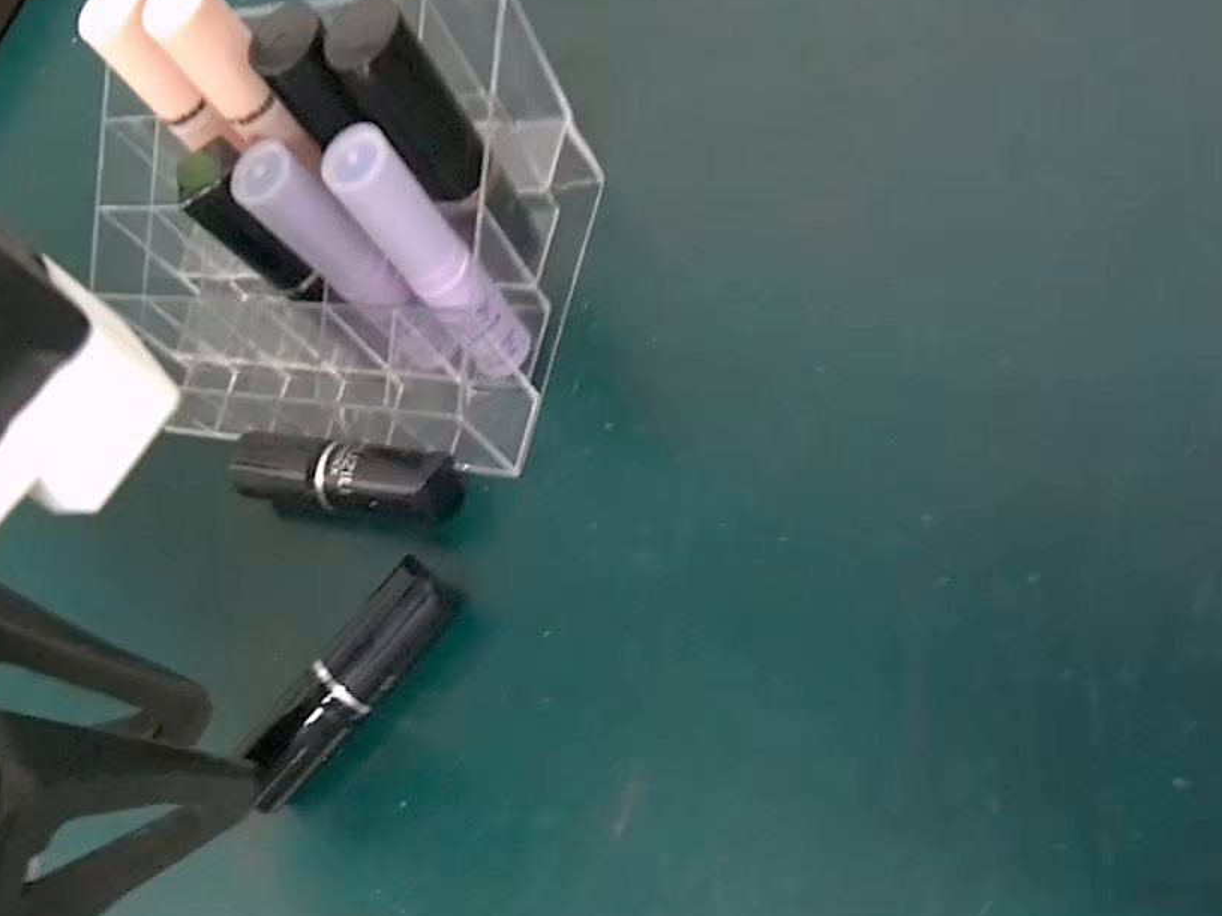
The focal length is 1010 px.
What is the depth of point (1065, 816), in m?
0.217
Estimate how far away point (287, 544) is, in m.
0.324
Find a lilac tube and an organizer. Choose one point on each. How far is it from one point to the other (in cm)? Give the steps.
Lilac tube: at (368, 173), depth: about 24.0 cm
Organizer: at (378, 392), depth: about 32.2 cm
Gap in the image plane: about 3.6 cm
Depth gap = 32.2 - 24.0 = 8.2 cm
Distance = sqrt(gap in the image plane^2 + depth gap^2) = sqrt(3.6^2 + 8.2^2) = 9.0 cm
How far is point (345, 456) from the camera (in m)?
0.305
